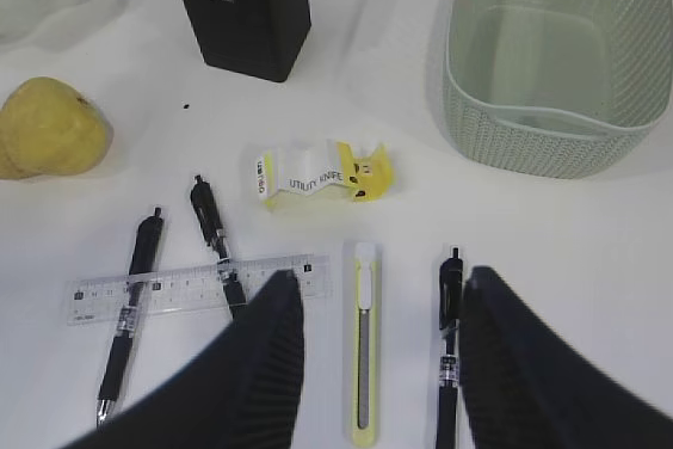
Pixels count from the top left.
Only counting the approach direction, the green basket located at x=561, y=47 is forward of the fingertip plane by 41.1 centimeters.
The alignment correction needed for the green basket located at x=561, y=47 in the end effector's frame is 17.0 centimeters right and 4.9 centimeters down.
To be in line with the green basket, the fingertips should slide 17.0 centimeters right.
